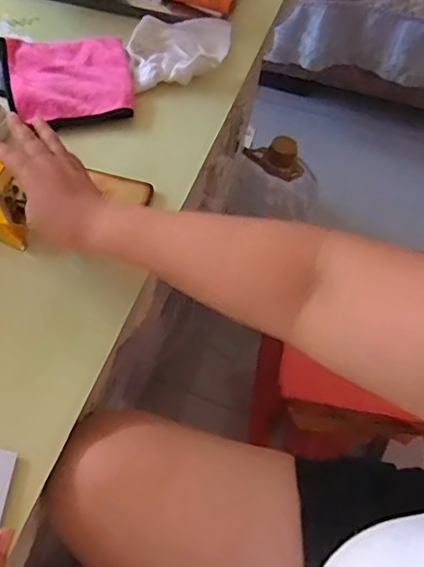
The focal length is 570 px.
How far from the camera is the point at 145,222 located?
1.569 ft

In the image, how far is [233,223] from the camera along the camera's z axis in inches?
17.83

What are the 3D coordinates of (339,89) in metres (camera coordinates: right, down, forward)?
(0.289, -0.465, 1.346)

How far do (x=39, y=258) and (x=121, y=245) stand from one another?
12.4cm

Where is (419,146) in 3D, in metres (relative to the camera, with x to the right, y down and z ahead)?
(0.483, -0.337, 1.402)

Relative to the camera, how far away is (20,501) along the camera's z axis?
0.442 meters

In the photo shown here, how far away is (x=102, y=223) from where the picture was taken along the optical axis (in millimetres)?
484

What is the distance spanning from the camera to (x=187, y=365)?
1.007 meters

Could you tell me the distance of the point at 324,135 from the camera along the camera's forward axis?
143.1cm

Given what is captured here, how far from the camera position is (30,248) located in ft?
1.853

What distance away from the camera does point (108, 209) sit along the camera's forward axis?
494 mm

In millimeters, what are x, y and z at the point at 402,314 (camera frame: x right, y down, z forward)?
(107, 15, 345)

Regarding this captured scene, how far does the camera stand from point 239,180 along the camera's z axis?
3.113 ft
